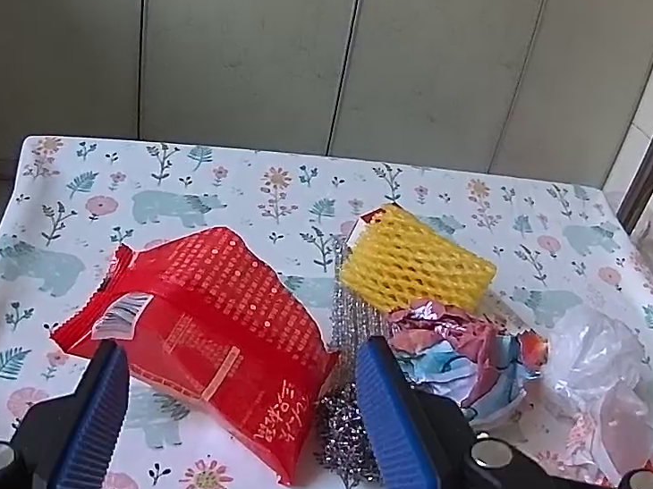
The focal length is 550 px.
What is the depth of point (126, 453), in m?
0.234
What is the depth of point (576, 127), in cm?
113.6
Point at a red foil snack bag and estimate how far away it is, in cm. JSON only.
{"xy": [202, 317], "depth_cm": 23.2}
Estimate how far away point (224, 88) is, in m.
1.069
